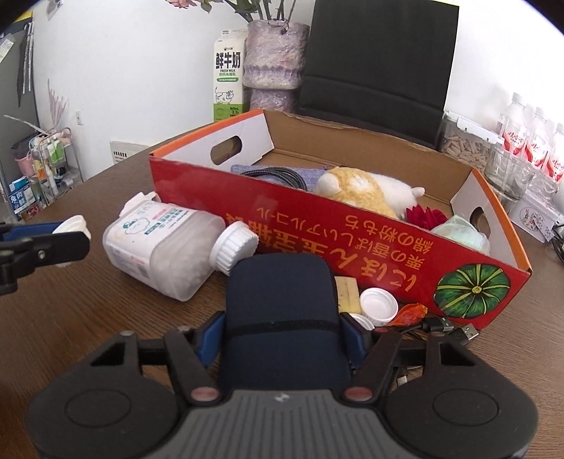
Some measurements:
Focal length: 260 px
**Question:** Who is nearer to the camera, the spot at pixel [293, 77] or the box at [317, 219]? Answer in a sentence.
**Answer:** Looking at the spot at pixel [293, 77] and the box at [317, 219], the camera sits closer to the box at [317, 219].

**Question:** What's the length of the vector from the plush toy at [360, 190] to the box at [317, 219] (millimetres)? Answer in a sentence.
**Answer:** The segment joining the plush toy at [360, 190] and the box at [317, 219] has a length of 62 mm.

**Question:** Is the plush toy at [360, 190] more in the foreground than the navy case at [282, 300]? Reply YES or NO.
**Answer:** NO

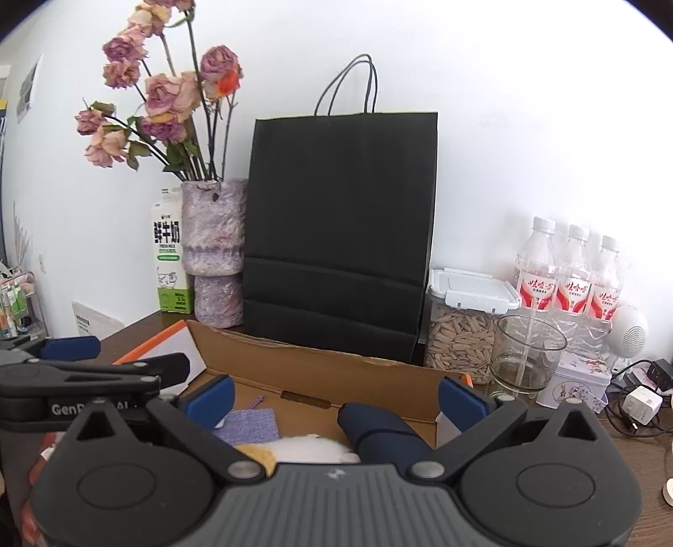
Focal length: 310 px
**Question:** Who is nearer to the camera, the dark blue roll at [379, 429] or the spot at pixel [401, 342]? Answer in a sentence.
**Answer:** Looking at the dark blue roll at [379, 429] and the spot at pixel [401, 342], the camera sits closer to the dark blue roll at [379, 429].

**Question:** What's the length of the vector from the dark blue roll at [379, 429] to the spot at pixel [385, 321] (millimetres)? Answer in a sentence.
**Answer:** The segment joining the dark blue roll at [379, 429] and the spot at pixel [385, 321] has a length of 177 mm.

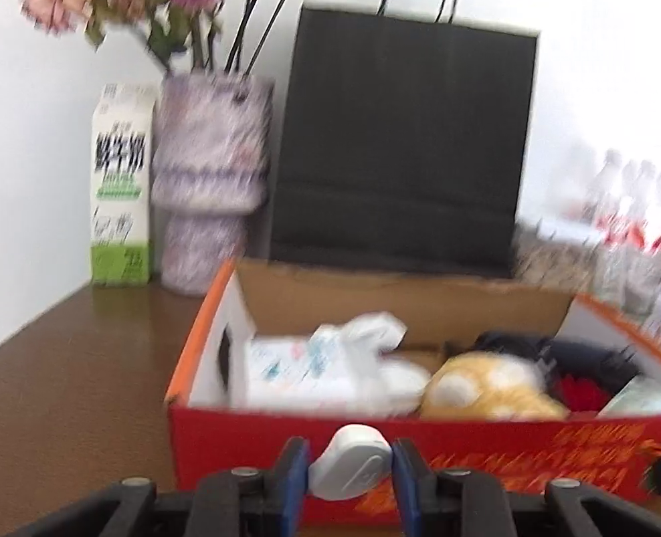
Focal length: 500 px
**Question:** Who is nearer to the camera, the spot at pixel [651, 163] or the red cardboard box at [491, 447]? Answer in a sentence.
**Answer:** Looking at the spot at pixel [651, 163] and the red cardboard box at [491, 447], the camera sits closer to the red cardboard box at [491, 447].

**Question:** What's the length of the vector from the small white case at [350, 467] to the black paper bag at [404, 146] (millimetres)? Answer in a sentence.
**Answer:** The segment joining the small white case at [350, 467] and the black paper bag at [404, 146] has a length of 420 mm.

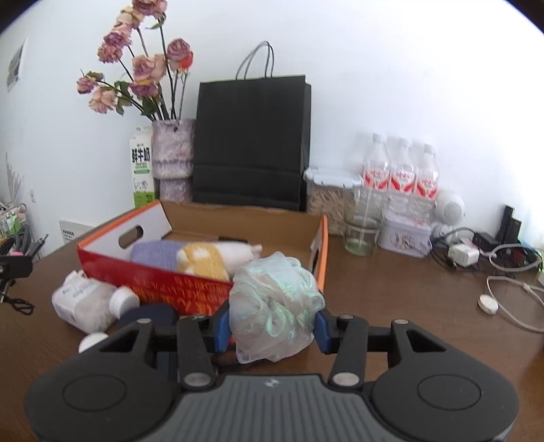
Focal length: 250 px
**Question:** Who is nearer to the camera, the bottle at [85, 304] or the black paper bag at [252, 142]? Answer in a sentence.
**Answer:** Looking at the bottle at [85, 304] and the black paper bag at [252, 142], the camera sits closer to the bottle.

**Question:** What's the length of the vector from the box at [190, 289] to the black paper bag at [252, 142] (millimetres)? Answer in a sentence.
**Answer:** The segment joining the box at [190, 289] and the black paper bag at [252, 142] has a length of 362 mm.

